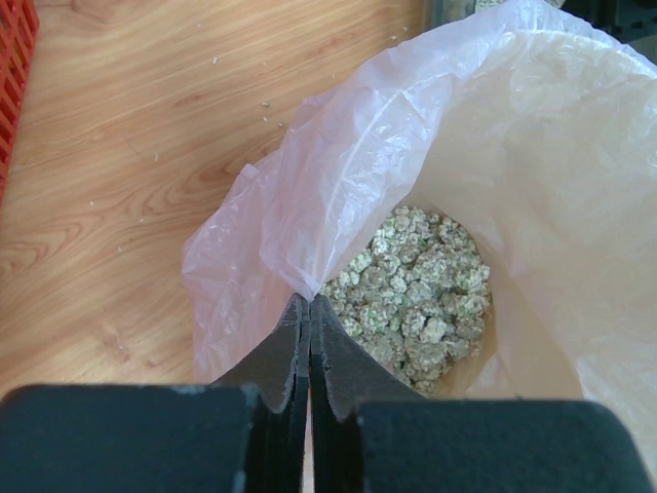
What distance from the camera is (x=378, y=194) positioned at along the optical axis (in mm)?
161

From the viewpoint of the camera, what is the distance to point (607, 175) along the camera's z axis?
0.812 ft

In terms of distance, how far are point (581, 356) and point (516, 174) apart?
0.122 meters

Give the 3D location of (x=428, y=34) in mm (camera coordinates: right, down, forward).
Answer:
(38, -80, 168)

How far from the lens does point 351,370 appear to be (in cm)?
8.5

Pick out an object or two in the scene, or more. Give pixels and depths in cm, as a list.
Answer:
- bag (365, 165): 15.4 cm

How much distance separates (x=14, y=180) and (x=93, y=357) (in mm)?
152

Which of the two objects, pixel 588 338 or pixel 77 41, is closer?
pixel 588 338

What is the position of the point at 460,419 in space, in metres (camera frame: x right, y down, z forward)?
(0.010, 0.013, 0.033)

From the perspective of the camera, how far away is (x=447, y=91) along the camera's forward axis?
168 mm

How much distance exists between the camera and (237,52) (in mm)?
397

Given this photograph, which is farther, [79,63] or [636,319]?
[79,63]

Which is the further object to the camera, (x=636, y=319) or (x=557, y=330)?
(x=557, y=330)

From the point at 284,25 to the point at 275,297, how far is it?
1.111ft

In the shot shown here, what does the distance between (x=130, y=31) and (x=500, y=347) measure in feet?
1.307

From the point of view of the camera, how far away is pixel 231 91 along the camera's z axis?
15.45 inches

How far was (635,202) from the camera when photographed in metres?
0.246

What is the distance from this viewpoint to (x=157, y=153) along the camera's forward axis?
0.370 metres
